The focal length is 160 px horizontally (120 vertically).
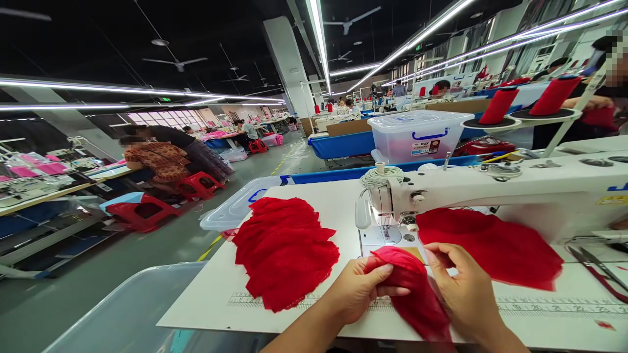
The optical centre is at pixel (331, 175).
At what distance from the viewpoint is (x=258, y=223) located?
387 millimetres

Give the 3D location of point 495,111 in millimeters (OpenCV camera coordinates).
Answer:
(438, -225, 416)

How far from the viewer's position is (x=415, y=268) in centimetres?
24.2

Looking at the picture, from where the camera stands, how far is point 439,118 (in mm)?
811

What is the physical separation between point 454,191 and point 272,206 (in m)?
0.41

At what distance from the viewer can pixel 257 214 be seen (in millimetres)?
416

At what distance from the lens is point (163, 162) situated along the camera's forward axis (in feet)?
7.91

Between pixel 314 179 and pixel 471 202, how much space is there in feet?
2.18

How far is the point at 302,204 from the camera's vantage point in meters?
0.46

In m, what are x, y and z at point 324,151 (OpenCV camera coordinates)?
(-0.083, -0.365, 1.791)

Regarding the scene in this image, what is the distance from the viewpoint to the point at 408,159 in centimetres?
91.0

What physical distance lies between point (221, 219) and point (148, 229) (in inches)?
87.06

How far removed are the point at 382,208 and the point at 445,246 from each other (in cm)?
12.1

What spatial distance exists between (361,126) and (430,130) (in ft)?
3.73

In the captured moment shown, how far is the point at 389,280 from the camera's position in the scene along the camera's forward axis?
0.25m

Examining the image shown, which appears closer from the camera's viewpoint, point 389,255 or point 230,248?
point 389,255

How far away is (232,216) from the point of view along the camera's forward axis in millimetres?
804

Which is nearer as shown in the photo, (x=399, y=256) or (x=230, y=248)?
(x=399, y=256)

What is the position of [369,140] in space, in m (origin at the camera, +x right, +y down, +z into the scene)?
(0.470, -0.570, 1.912)

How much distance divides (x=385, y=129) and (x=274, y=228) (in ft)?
2.71
